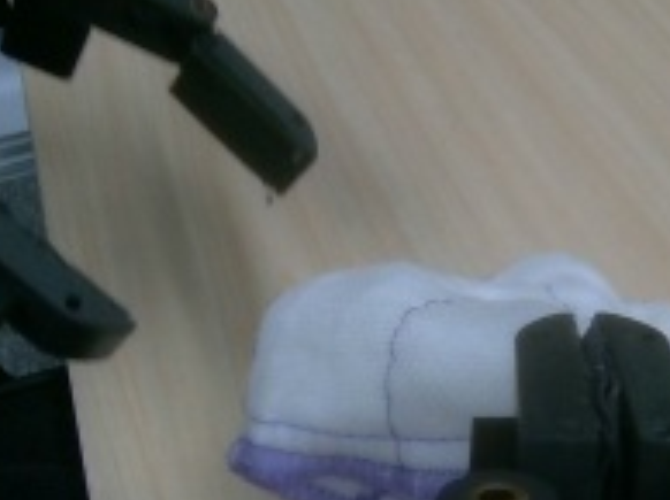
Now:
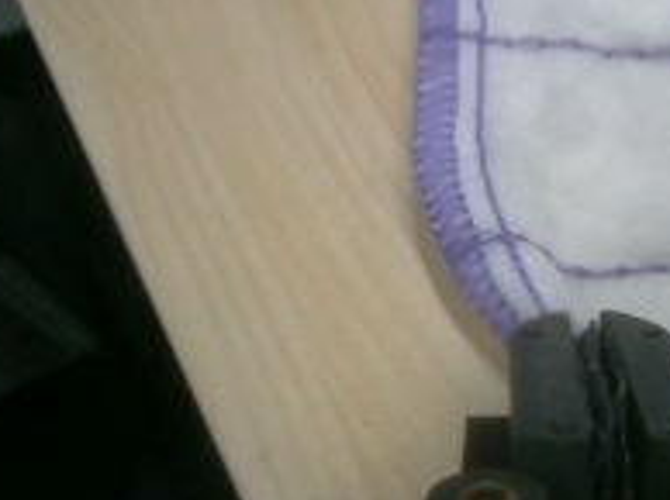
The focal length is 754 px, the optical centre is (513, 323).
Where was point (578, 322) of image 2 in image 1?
moved
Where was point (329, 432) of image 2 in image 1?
out of view
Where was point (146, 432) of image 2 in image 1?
out of view
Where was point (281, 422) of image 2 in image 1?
out of view
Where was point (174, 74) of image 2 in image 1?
out of view
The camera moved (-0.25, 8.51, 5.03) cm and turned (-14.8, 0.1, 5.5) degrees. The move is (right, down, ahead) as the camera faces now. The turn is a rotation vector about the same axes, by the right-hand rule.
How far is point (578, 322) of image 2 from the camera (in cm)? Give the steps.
In image 1: it moved, so can't triangulate
Depth by eye ~ 9.9 cm
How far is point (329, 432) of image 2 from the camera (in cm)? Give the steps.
In image 1: out of view, so can't triangulate
Depth by eye ~ 11.5 cm
